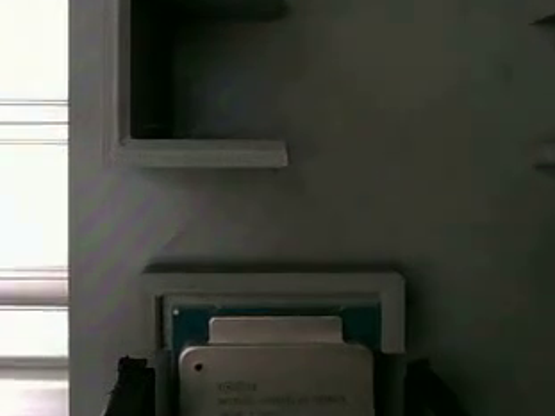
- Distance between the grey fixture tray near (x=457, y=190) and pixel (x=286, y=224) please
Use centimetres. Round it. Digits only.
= 4
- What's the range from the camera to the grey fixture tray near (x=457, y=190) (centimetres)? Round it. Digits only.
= 17
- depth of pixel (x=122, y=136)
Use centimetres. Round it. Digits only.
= 12
